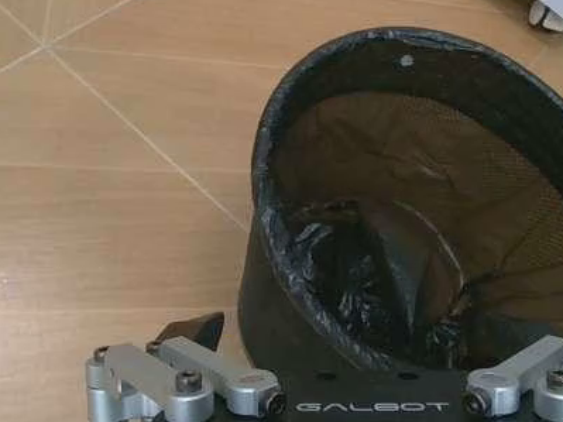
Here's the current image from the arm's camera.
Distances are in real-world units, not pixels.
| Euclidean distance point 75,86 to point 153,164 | 11cm |
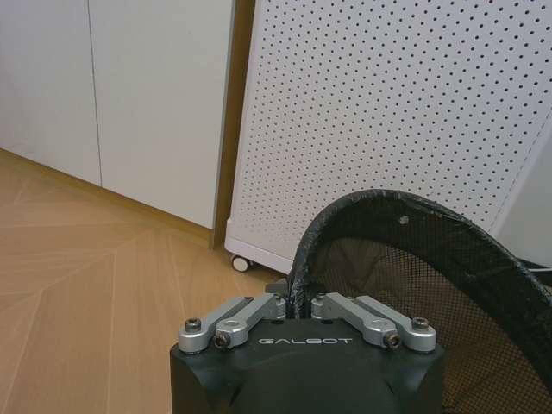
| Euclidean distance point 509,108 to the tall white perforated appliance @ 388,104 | 17cm |
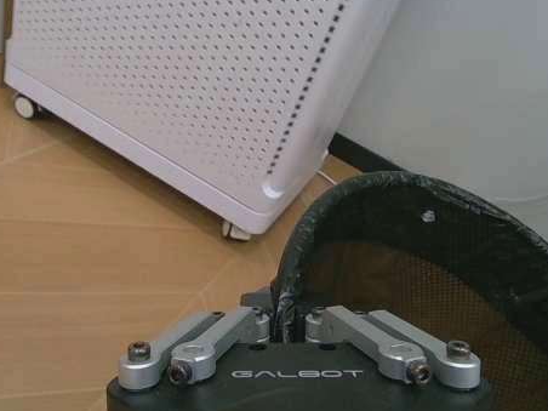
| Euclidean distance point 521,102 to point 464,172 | 17cm |
